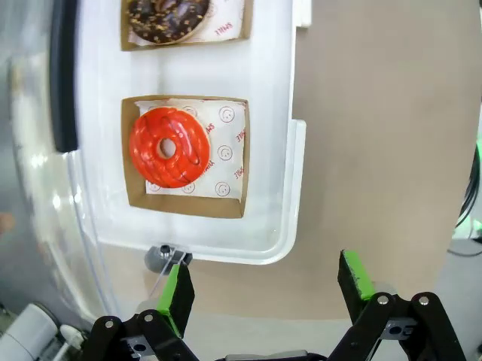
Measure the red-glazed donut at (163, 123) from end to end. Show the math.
Physical size ≈ 8.6 cm
Opposite edges: (169, 107), (169, 187)
Apparent size = 187 − 107 = 80 px
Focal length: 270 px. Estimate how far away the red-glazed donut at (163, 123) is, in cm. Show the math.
Distance = focal length × physical size / apparent size = 270 × 8.6 / 80 = 29.0 cm
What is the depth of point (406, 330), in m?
0.088
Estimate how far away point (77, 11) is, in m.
0.100
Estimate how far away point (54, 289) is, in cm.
177.3
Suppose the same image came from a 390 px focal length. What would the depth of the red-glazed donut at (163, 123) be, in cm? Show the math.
Distance = focal length × physical size / apparent size = 390 × 8.6 / 80 = 41.9 cm
